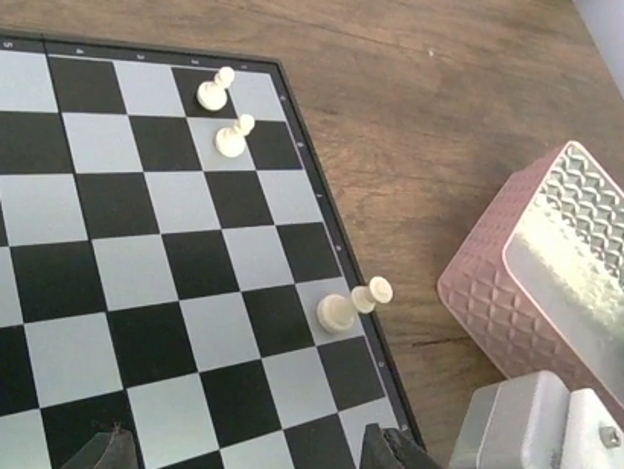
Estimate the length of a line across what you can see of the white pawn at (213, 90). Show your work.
Physical span ≈ 2.2 cm
Edges: (207, 110), (220, 69)
Span in pixels = sqrt((220 - 207)^2 + (110 - 69)^2) = 43 px
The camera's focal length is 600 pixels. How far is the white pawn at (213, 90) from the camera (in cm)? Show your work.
Distance from the camera = focal length * physical span / span in pixels = 600 * 2.2 / 43 = 30.7 cm
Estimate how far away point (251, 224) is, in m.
0.293
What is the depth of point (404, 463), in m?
0.080
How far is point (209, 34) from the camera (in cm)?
36.2
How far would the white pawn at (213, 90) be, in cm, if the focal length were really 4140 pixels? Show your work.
Distance from the camera = focal length * physical span / span in pixels = 4140 * 2.2 / 43 = 211.8 cm
